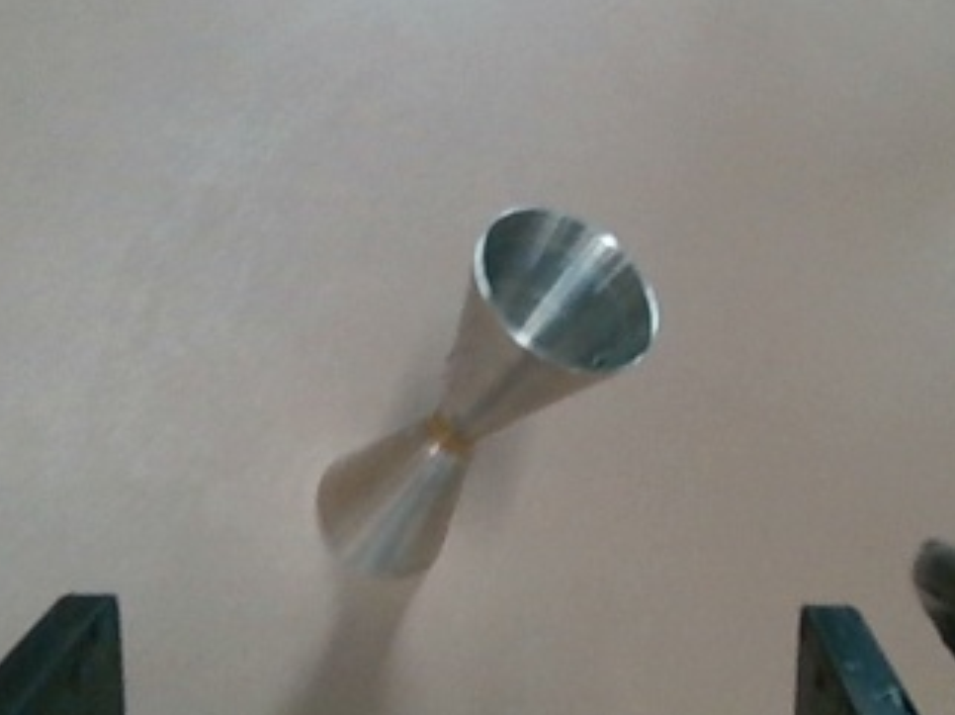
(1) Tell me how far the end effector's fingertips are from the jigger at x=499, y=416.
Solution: 12.7 centimeters
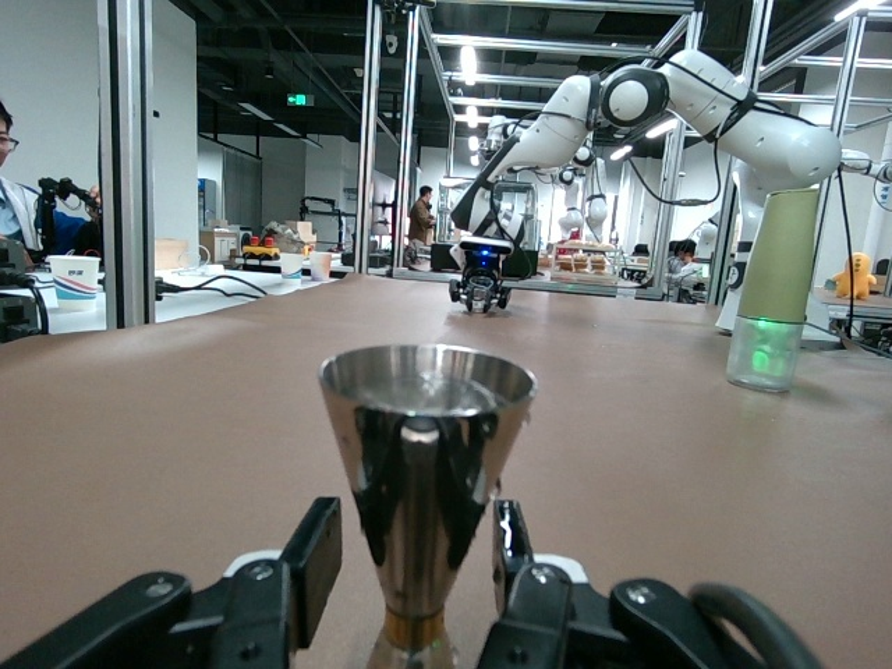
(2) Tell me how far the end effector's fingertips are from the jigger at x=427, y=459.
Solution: 6.8 centimeters
